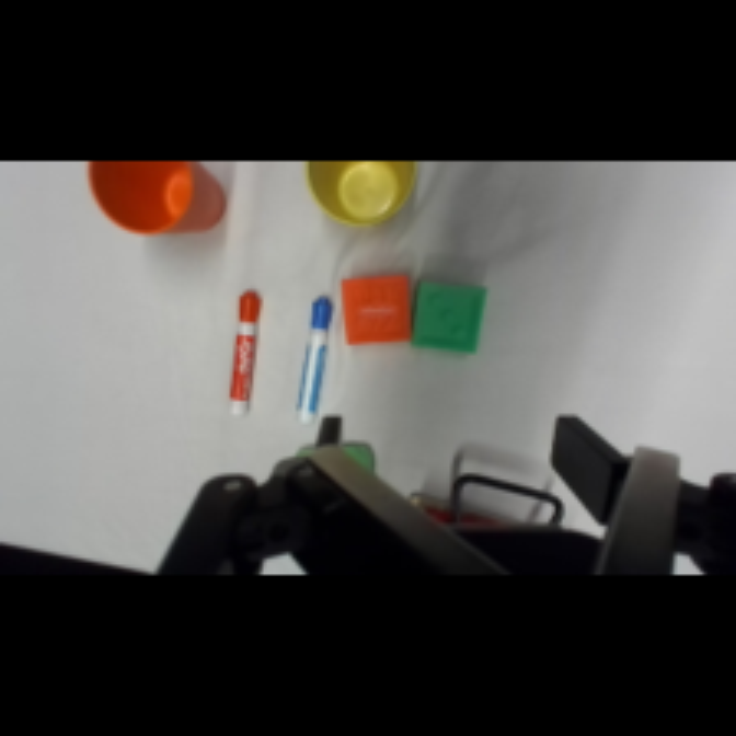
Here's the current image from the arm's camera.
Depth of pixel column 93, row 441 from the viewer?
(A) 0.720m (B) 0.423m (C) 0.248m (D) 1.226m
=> (B) 0.423m
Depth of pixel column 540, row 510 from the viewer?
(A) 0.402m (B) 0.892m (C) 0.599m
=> (A) 0.402m
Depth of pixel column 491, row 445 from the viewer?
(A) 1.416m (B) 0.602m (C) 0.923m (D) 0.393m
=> (D) 0.393m
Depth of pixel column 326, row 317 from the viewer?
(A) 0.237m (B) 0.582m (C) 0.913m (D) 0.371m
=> (D) 0.371m
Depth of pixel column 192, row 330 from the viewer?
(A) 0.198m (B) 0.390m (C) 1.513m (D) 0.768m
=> (B) 0.390m
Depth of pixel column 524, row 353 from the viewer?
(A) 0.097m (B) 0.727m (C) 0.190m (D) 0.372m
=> (D) 0.372m
